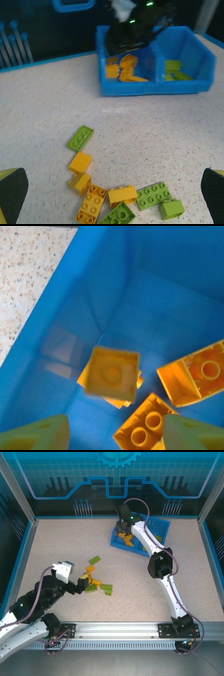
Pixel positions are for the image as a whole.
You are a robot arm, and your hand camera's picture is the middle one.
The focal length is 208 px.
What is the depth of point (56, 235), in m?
0.216
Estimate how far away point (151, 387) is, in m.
0.184
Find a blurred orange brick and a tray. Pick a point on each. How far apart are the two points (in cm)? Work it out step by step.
Blurred orange brick: pixel (112, 374), depth: about 15.4 cm
Tray: pixel (75, 297), depth: about 9.9 cm
Offset across the image: about 4.7 cm
Depth offset = 15.4 - 9.9 = 5.5 cm
Straight-line distance = sqrt(offset across the image^2 + depth offset^2) = sqrt(4.7^2 + 5.5^2) = 7.2 cm
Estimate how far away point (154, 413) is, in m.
0.158
